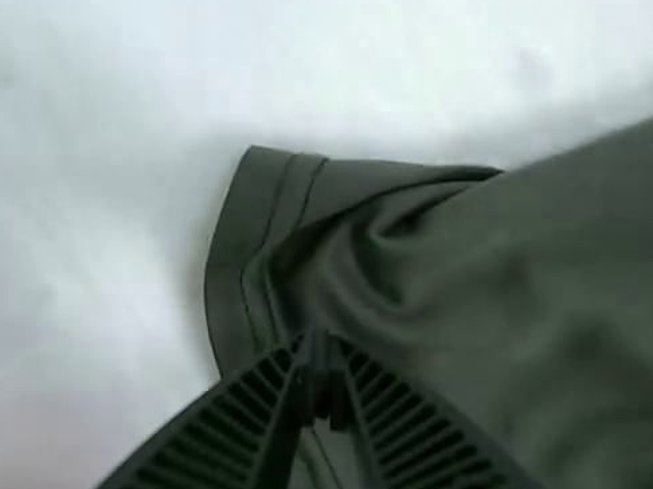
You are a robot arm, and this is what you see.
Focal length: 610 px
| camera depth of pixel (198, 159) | 16.1 centimetres |
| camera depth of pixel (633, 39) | 14.5 centimetres |
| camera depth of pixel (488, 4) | 14.3 centimetres |
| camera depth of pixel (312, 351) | 12.1 centimetres |
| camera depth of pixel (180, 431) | 9.6 centimetres |
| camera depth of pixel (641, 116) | 15.2 centimetres |
